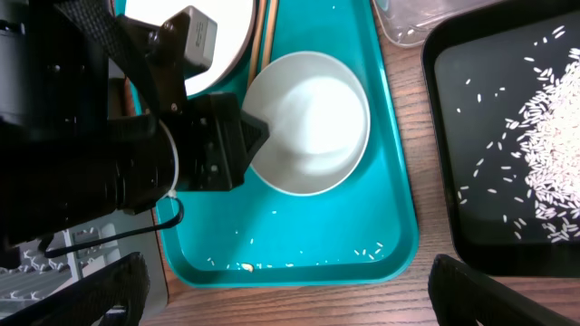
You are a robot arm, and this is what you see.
Align with the black tray seen at [466, 54]: left or right? Reply in plain English.
The answer is right.
am i left of the white bowl seen at [304, 96]
Answer yes or no.
yes
Q: lateral offset of the teal tray seen at [255, 225] from the end effector's fingertips. (in centimetres) Reply in plain English.
3.7 cm to the left, roughly.
Along the viewing direction, how far away is the black tray seen at [466, 54] in centimetres? Reply in plain English.
About 23.5 cm.
Robot, how far forward along the gripper's axis is the teal tray seen at [255, 225] from your fingertips in centimetres? Reply in plain English.
That'd be 19.8 cm.
How much further along its pointing direction must the tool tip go to reach the level of the white bowl seen at [304, 96] in centimetres? Reply in plain English.
I'd say 21.4 cm.
From the gripper's perspective, how far above or below its aim is the white bowl seen at [304, 96] in centimetres? Reply in plain English.
Should be 1.0 cm up.
